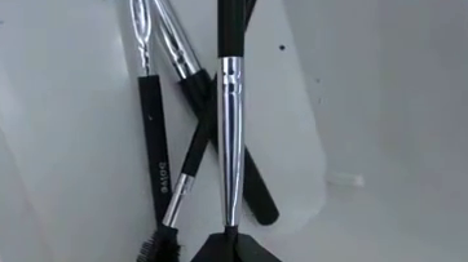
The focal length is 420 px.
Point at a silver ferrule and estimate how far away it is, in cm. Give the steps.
Pixel: (230, 93)
Edge pixels: (230, 57), (230, 225)
Size in pixels = 225 - 57 = 168 px
Actual size: about 4.1 cm
Distance = focal length * actual size / size in pixels = 420 * 4.1 / 168 = 10.2 cm
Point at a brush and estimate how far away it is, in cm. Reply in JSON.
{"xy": [137, 14], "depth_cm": 14.8}
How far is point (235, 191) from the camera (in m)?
0.10
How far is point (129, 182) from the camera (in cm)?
16.8
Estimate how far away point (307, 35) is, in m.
0.17
